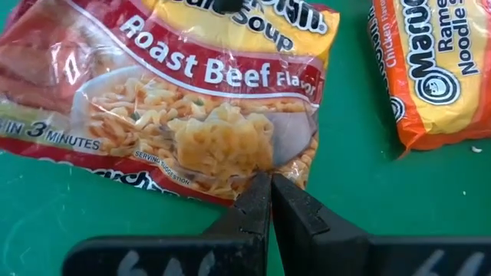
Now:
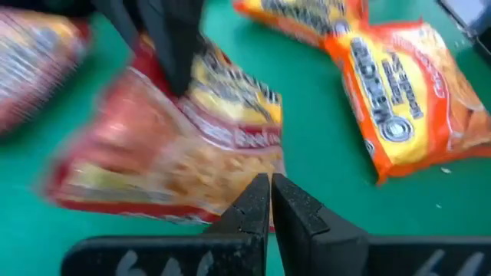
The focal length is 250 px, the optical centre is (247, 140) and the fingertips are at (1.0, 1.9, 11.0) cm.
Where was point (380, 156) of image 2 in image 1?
[410, 121]
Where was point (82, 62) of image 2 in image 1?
out of view
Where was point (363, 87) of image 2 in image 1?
[402, 18]
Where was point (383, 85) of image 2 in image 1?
[432, 20]
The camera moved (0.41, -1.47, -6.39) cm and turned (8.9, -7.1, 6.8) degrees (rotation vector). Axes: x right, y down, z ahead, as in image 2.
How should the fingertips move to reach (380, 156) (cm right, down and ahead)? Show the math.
In image 1: (410, 121)
Lens distortion: small
Without the rotation = (410, 121) rotated by (-8.9, 7.1, -6.8) degrees = (456, 137)
Shift in x = 456 - 380 = 76 px
Pixels from centre = 456 - 247 = 209 px
Depth = (focal length · move right - pixels from centre · move ahead) / shift = (250 · 0.41 - 209 · (-6.39)) / 76 = (102.5 - (-1335.51)) / 76 = 1438.01 / 76 = 18.9 cm
Right of the camera = (x - centre x) · depth / focal length = (380 - 247) · 18.9 / 250 = 10.1 cm
Down from the camera = (y - centre y) · depth / focal length = (156 - 140) · 18.9 / 250 = 1.2 cm
From the fingertips = (right, down, depth) - fingertips = (10.1, 1.2, 18.9) - (1.0, 1.9, 11.0) = (9.1, -0.7, 7.9) cm
Would closing now pinch that exact spot? no
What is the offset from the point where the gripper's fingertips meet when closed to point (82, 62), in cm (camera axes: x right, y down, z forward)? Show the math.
In image 1: out of view, so can't triangulate
Depth ≈ 23.7 cm
Right of the camera ≈ -15.9 cm
Down from the camera ≈ -7.5 cm
From the fingertips = (right, down, depth) - fingertips = (-15.9, -7.5, 23.7) - (1.0, 1.9, 11.0) = (-16.9, -9.4, 12.7) cm
Would closing now pinch that exact spot? no
